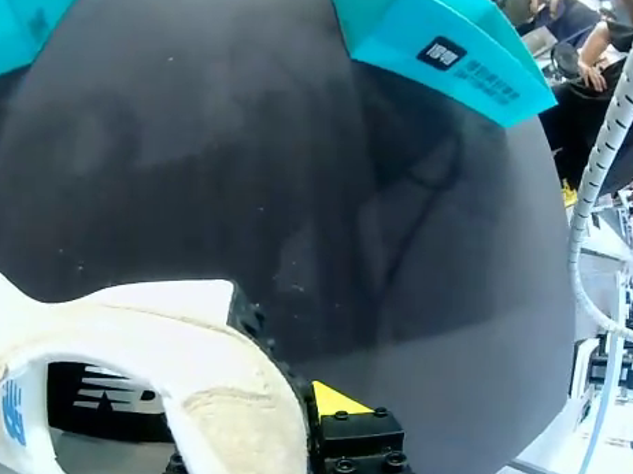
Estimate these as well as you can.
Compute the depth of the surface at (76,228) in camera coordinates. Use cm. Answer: 17.8 cm.
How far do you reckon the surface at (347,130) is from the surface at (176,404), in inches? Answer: 11.6 in.
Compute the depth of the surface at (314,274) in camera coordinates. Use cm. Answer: 24.9 cm.
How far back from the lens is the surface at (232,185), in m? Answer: 0.237 m.
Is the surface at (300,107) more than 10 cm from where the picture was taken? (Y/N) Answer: Y.
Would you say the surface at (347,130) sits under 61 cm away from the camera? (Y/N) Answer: Y.
